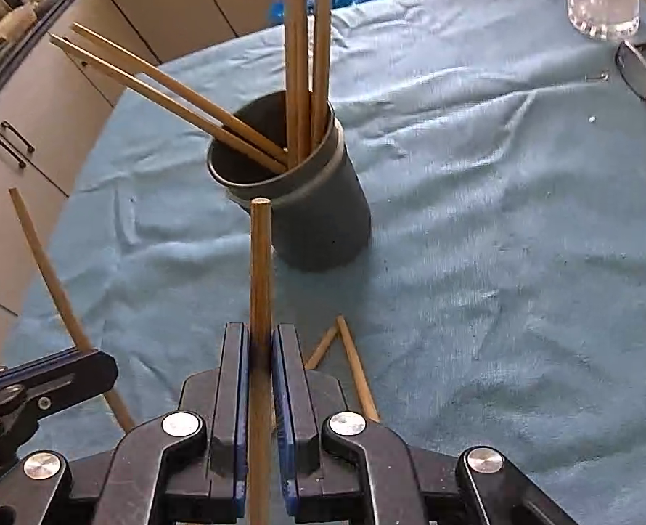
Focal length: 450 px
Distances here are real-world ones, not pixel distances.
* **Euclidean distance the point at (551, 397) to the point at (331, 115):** 204 millimetres
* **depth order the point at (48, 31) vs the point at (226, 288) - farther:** the point at (48, 31)
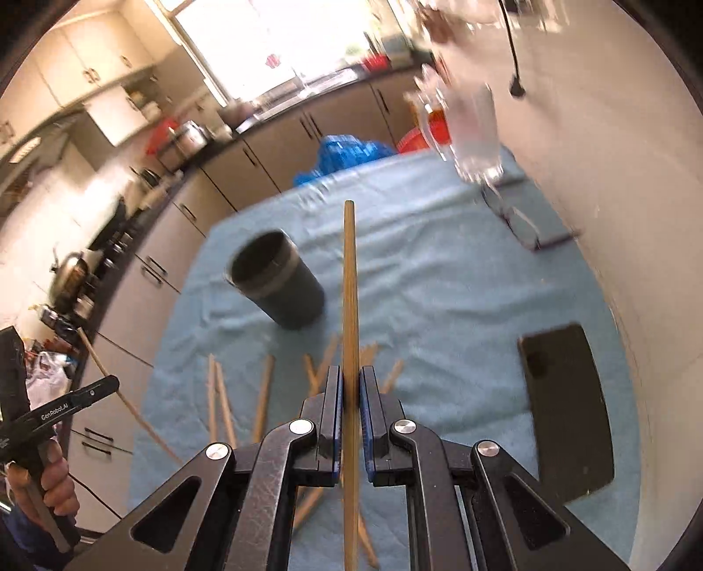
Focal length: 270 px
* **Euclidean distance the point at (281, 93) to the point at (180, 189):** 958 millimetres
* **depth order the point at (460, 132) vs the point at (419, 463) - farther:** the point at (460, 132)
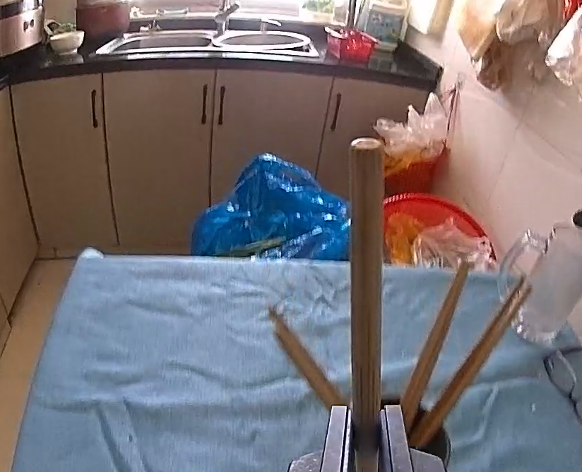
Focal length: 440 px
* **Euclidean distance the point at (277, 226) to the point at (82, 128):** 885 millimetres
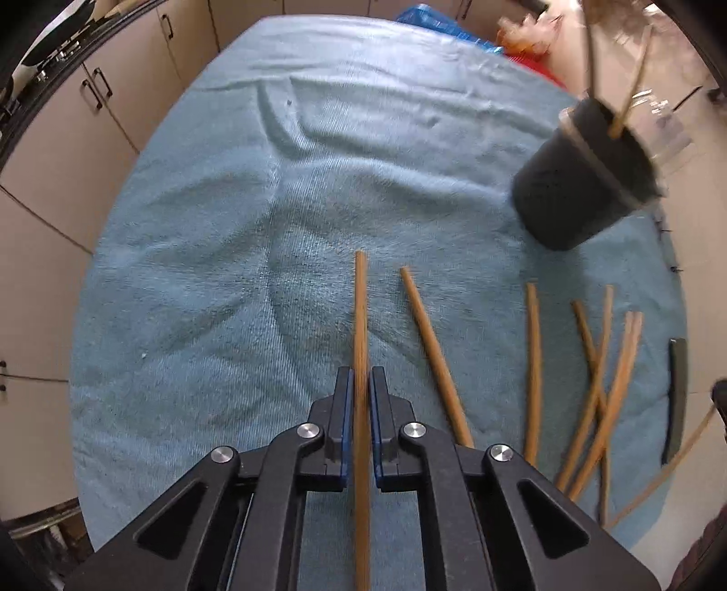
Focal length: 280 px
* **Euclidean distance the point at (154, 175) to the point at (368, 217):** 164 millimetres
